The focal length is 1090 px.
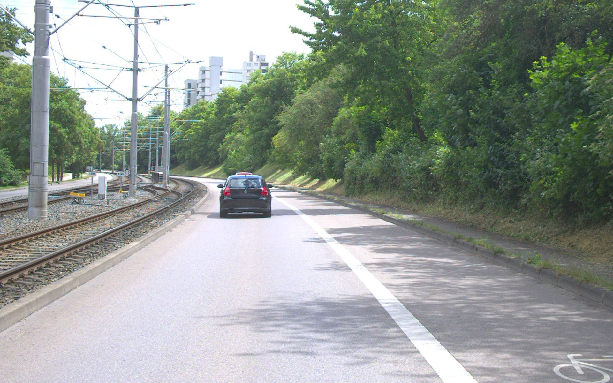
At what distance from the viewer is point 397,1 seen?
43.0 meters

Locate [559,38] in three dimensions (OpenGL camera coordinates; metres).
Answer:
(5.80, 3.36, -24.85)

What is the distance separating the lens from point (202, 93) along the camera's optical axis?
6174cm

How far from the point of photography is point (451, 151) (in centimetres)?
3359

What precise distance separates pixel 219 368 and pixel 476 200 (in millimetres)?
24114

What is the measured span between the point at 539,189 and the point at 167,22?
40.8ft

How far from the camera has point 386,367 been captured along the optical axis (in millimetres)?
8762

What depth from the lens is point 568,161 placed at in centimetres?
1972

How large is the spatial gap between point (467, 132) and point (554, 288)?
1557 cm

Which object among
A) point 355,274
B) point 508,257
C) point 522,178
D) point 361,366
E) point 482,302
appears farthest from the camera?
point 522,178

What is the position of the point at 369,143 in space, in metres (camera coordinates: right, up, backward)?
(4.01, 2.73, -67.64)

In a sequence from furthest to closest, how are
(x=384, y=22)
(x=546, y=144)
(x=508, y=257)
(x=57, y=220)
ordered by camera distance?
(x=384, y=22) → (x=57, y=220) → (x=546, y=144) → (x=508, y=257)

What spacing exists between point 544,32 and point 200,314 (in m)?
15.7

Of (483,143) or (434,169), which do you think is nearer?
(483,143)

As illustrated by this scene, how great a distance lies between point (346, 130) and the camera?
68.8 meters

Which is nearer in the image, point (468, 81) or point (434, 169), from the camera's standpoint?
point (468, 81)

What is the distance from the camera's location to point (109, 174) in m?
52.8

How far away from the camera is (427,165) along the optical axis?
123 feet

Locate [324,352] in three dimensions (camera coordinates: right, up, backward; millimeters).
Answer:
(171, -1421, -9485)

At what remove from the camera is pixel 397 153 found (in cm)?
4735

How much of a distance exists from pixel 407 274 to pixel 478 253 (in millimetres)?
4819

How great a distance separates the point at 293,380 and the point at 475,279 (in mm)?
8204

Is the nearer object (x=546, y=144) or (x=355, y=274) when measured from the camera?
(x=355, y=274)
